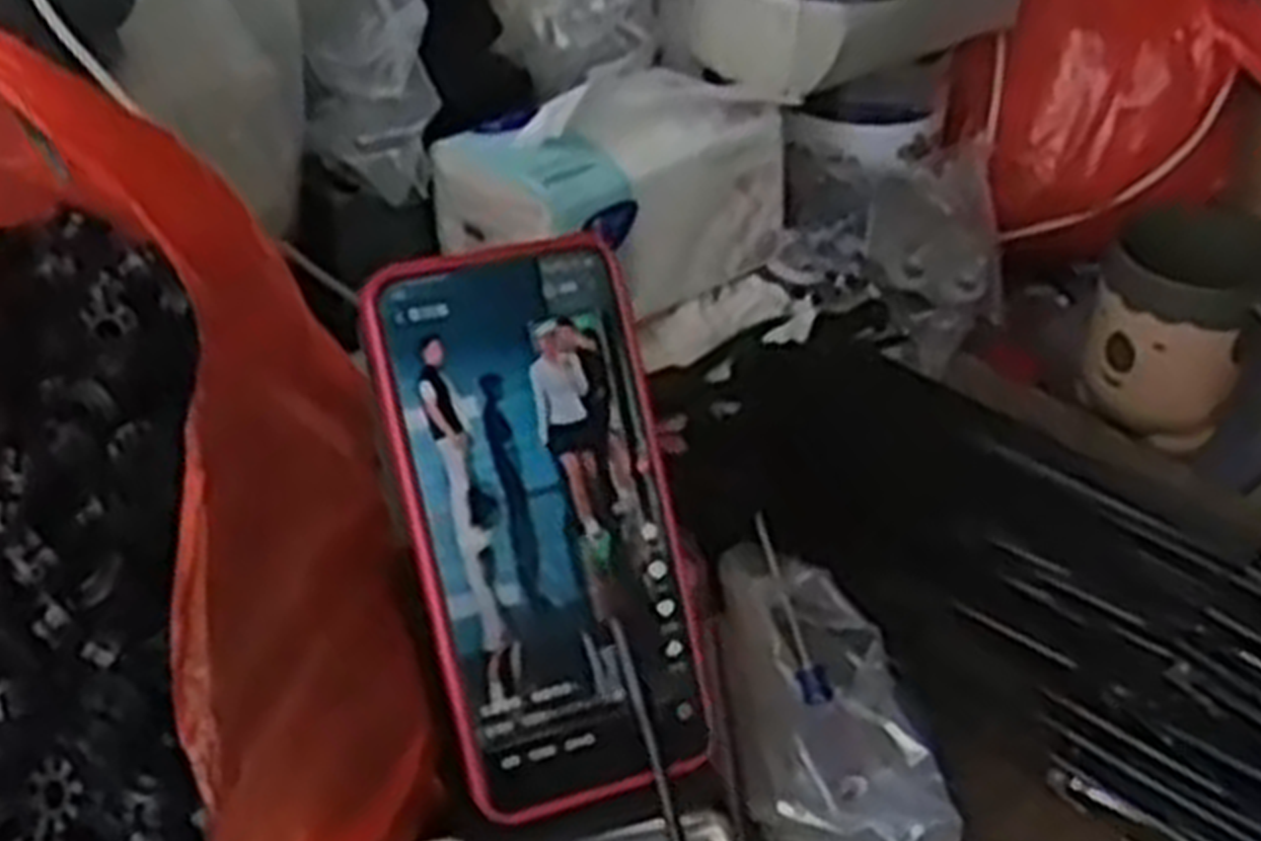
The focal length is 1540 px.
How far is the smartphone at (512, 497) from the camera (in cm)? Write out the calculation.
Edge pixels: (481, 249), (609, 801)
Real size parallel to the image plane: about 16.6 cm
Apparent size = sqrt((609 - 481)^2 + (801 - 249)^2) = 567 px
Distance = focal length * real size / apparent size = 1540 * 16.6 / 567 = 45.1 cm
